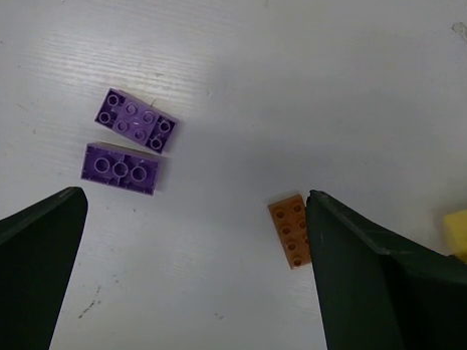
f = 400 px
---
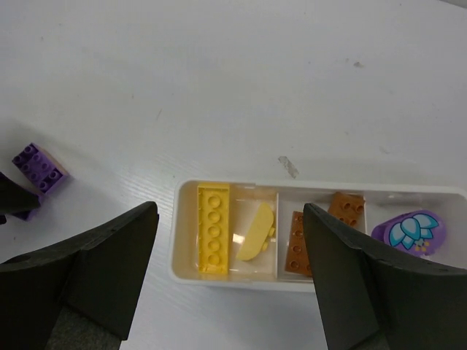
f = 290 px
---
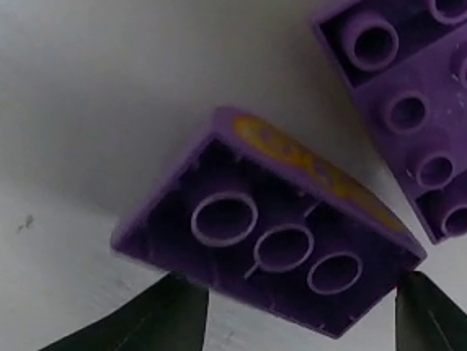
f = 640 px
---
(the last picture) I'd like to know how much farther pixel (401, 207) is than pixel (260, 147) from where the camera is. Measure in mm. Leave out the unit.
40
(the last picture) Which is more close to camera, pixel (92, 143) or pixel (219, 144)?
pixel (219, 144)
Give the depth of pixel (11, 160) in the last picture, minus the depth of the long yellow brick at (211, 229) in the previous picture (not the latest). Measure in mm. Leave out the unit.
-150
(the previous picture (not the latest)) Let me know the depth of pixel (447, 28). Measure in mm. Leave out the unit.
380
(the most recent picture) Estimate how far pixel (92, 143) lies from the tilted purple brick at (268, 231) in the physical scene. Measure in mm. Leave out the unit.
42
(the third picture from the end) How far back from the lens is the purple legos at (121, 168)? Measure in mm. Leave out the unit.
336
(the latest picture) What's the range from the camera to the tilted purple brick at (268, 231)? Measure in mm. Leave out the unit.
128
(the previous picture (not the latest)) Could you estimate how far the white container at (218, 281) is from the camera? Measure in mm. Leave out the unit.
253
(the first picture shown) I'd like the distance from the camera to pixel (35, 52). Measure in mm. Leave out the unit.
324
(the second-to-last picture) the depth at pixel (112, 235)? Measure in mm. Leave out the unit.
99
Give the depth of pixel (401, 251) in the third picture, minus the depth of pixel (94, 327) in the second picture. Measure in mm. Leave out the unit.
52
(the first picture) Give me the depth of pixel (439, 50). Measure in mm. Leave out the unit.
345
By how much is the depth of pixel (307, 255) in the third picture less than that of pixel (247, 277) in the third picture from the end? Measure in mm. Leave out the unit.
243
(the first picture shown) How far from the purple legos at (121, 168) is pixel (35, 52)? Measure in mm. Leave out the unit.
125
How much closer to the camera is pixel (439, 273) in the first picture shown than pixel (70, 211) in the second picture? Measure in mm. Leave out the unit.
257
